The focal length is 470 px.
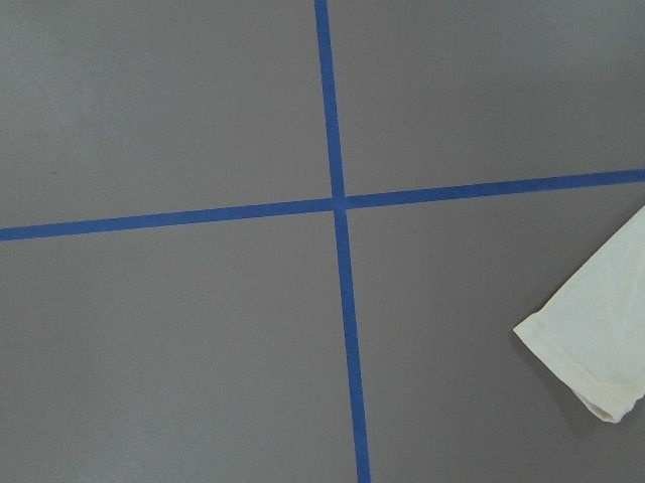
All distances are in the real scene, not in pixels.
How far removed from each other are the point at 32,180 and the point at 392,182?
289mm

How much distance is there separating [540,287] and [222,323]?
0.25 meters

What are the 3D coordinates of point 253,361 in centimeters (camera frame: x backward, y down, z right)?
(-36.5, 9.2, -5.4)

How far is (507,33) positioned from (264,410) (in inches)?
13.80

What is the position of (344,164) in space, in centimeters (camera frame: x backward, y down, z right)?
(-36.9, -6.3, 1.7)

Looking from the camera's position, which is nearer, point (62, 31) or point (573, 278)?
point (573, 278)

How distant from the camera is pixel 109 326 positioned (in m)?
0.37

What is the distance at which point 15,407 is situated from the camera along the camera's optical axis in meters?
0.37

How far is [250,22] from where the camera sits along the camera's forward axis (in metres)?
0.38

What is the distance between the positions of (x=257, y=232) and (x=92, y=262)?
134 mm

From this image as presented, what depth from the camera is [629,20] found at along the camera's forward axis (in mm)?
364

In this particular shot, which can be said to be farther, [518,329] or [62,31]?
[62,31]

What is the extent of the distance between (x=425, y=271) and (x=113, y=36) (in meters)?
0.31

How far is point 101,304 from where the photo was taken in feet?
1.22

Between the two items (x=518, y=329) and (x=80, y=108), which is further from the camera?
(x=80, y=108)

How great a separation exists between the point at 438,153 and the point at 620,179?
0.14 m

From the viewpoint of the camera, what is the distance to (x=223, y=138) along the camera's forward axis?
37.3 cm

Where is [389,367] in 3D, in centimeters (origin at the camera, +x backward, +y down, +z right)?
(-36.0, 9.5, 5.1)

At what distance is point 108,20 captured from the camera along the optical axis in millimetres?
381

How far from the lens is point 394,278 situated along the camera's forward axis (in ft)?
1.19

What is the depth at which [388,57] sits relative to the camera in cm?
37.1
